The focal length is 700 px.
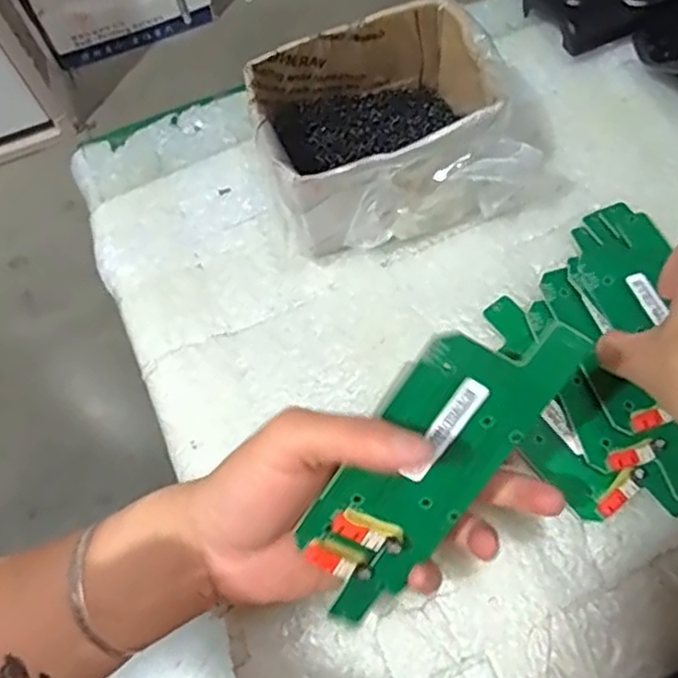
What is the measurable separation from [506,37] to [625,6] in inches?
2.97

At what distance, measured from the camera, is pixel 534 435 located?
355 mm

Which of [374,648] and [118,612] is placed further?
[374,648]

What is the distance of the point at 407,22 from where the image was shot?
1.247 ft

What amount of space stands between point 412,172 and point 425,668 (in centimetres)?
23.8

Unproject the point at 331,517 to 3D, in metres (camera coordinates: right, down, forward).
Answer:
(-0.003, 0.072, 0.290)

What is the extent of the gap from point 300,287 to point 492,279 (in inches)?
4.31

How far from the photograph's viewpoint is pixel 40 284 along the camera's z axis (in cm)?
133.9

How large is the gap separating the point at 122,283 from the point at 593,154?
0.29m

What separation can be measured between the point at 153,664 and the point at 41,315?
2.095ft

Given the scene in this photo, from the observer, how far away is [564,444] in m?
0.35

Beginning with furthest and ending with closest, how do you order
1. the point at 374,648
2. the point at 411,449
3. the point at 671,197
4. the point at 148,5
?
1. the point at 148,5
2. the point at 671,197
3. the point at 374,648
4. the point at 411,449

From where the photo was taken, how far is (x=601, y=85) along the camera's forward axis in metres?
0.44

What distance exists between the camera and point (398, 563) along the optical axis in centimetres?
30.0

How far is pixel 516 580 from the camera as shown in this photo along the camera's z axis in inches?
13.15

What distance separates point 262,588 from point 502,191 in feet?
0.77

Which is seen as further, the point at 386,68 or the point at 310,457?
the point at 386,68

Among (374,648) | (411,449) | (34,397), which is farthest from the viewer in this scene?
(34,397)

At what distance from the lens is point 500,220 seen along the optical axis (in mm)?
411

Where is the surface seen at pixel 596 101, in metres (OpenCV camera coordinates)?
(0.163, -0.150, 0.436)

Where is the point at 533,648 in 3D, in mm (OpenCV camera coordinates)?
(89, 141, 323)

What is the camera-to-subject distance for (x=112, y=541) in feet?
0.98

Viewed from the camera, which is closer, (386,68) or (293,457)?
(293,457)
